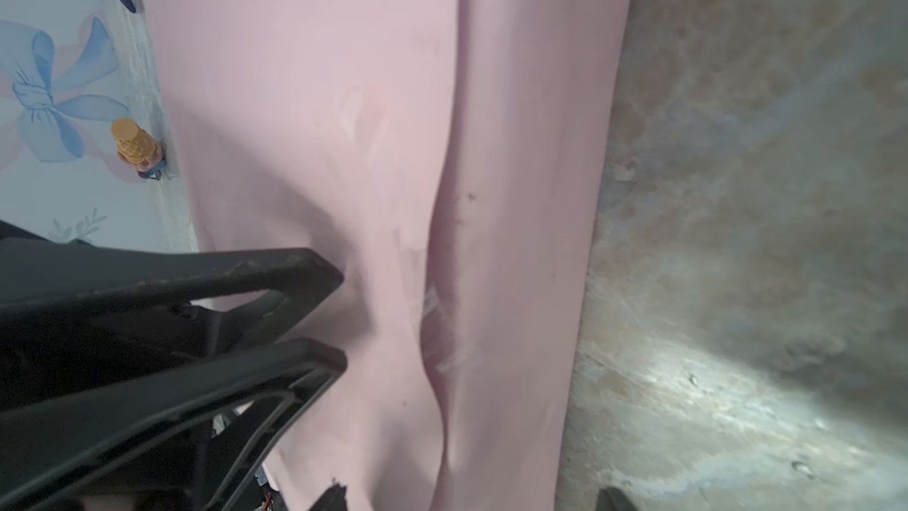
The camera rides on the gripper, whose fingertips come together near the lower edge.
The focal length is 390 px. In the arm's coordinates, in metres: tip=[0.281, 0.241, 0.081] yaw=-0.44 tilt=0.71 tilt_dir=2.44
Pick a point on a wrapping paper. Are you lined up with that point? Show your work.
Wrapping paper: pixel (387, 79)
Where the gripper would land if lowered straight down: (600, 387)
Gap right in the image ≈ -0.008 m
Gap up in the image ≈ 0.087 m
Image right, in the arm's axes = (cos(yaw), sin(yaw)) = (cos(-0.44), sin(-0.44)) = (0.905, -0.426)
Image up, in the arm's axes = (-sin(yaw), cos(yaw)) = (0.426, 0.905)
Move = gap right · image right + gap up · image up = -0.008 · (0.905, -0.426) + 0.087 · (0.426, 0.905) = (0.030, 0.082) m
Goal = tip + move = (0.281, 0.241) + (0.030, 0.082) = (0.311, 0.323) m
Distance to move = √(0.030² + 0.082²) = 0.087 m
Lined up (within 0.02 m)? 0.087 ≥ 0.02, so no
